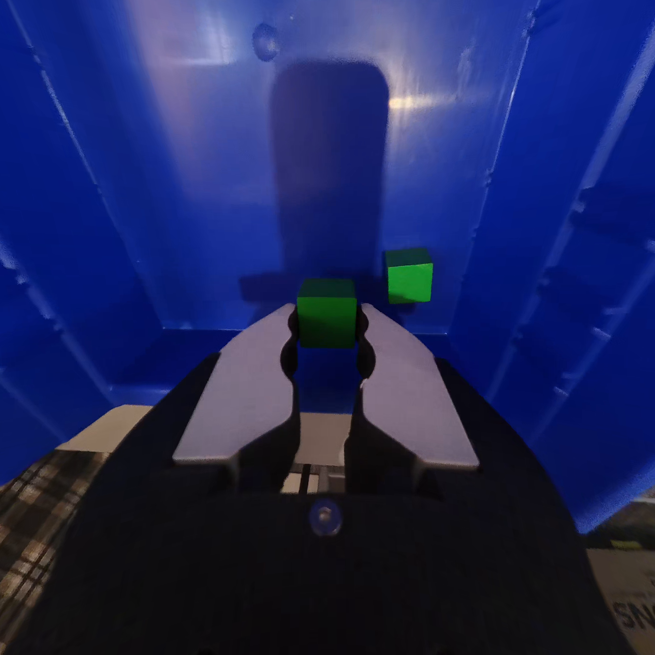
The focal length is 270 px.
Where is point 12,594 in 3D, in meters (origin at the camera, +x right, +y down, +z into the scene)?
(-0.323, 0.273, 0.282)

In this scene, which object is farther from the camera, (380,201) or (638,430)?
(380,201)

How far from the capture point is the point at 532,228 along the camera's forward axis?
96 millimetres

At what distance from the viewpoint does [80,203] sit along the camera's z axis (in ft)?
0.414

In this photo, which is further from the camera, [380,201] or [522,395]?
[380,201]

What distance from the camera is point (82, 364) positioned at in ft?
0.438

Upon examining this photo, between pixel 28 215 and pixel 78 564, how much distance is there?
0.424 feet

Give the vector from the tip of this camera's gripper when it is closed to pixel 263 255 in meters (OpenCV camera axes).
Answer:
(-0.034, -0.030, 0.004)

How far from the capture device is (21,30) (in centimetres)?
10.2

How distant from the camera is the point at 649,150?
62 millimetres

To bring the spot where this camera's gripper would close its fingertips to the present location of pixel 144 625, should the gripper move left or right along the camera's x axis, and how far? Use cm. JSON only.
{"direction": "left", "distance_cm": 2.5}

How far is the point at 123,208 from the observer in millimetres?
139

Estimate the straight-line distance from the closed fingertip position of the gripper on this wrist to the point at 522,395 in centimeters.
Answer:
9.1

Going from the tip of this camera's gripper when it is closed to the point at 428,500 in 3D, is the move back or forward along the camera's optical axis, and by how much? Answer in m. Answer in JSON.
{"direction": "back", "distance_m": 0.092}

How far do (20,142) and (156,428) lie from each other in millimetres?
125

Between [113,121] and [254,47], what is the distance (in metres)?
0.068

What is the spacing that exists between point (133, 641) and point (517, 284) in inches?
5.24

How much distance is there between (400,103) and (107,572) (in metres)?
0.153

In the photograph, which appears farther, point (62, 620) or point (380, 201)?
point (380, 201)

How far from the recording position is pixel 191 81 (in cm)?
10.8

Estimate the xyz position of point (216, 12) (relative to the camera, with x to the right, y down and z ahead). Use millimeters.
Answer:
(-39, -110, 96)

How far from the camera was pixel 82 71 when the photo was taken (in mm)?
108

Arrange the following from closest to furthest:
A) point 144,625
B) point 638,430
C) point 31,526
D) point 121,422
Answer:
1. point 144,625
2. point 638,430
3. point 121,422
4. point 31,526

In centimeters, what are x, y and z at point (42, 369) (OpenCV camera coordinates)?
(-12.2, 1.8, 11.8)

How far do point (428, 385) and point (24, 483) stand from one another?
0.528 meters

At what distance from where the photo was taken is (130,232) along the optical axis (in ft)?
0.478

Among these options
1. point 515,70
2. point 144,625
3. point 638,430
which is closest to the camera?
point 144,625
